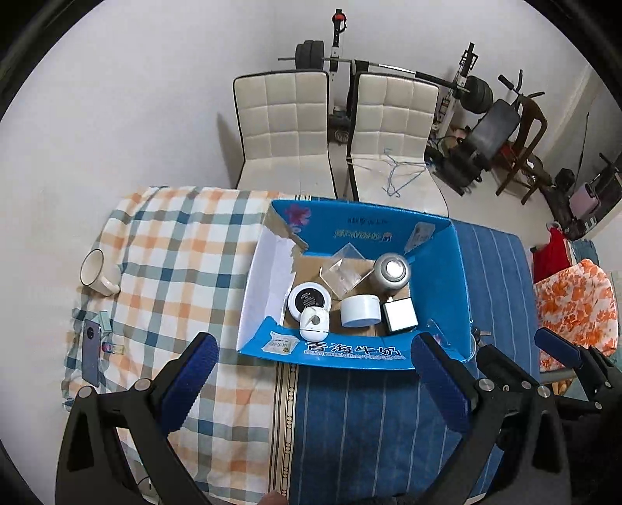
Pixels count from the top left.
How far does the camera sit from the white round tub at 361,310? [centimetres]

around 36 cm

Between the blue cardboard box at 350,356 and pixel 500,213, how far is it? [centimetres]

around 195 cm

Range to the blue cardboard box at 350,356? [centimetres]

around 31 cm

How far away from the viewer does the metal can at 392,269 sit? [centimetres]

around 39 cm

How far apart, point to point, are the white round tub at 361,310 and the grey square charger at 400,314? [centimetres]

around 8 cm

